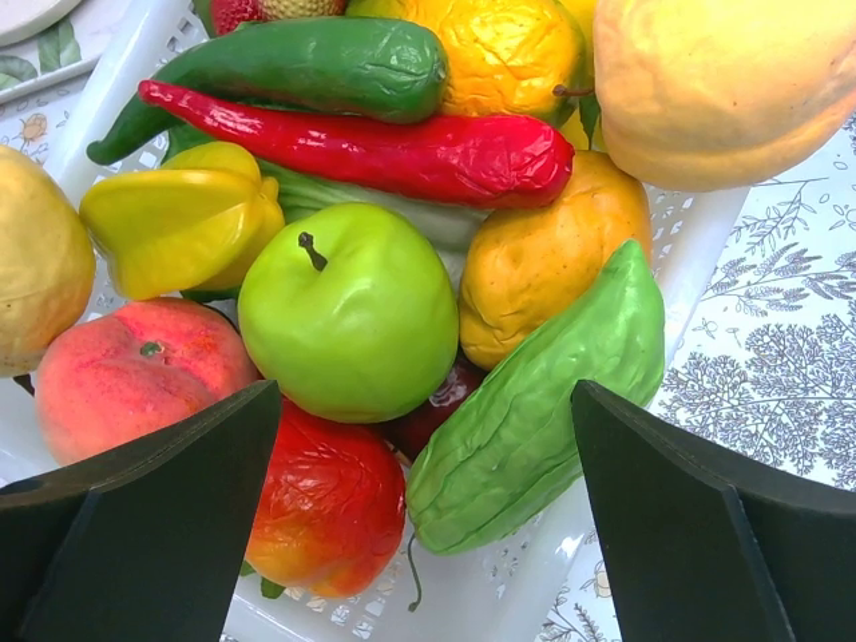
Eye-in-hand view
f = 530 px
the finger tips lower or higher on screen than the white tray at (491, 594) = higher
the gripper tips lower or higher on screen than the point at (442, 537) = higher
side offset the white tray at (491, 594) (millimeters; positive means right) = +26
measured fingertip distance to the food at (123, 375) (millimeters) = 109
